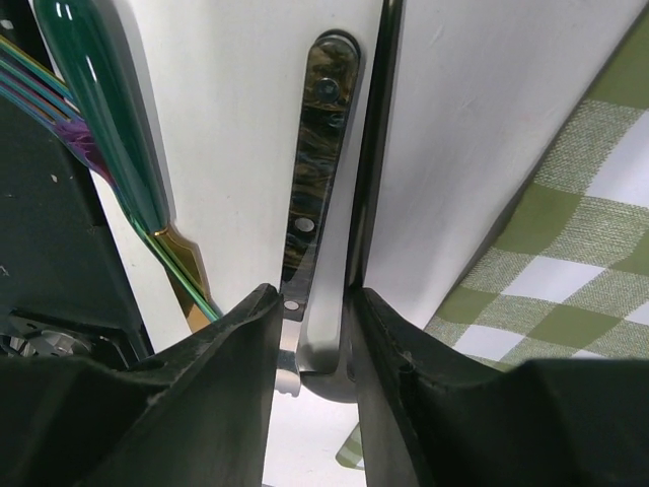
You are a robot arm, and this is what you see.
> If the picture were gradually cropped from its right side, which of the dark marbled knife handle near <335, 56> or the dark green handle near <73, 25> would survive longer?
the dark green handle
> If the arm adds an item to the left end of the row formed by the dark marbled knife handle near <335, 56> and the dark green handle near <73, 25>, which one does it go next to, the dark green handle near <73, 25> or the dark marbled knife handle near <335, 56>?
the dark green handle
